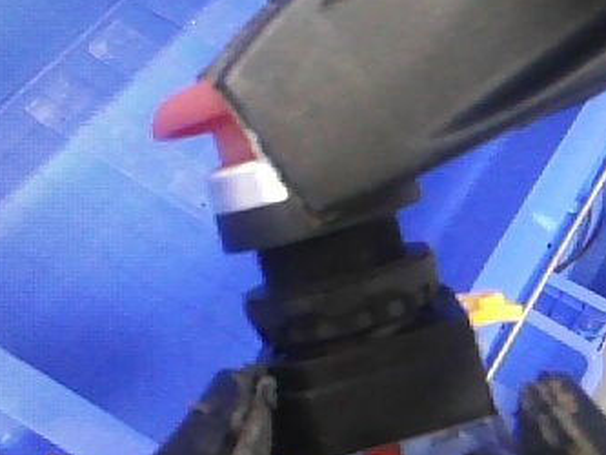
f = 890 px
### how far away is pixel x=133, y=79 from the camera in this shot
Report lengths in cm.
54.3 cm.

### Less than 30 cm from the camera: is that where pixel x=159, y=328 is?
No.

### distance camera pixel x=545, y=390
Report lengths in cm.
10.3 cm.

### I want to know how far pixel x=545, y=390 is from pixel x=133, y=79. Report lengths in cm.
47.0 cm.

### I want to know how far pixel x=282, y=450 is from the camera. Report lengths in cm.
11.4 cm.

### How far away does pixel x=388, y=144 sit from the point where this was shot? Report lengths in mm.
103 mm.

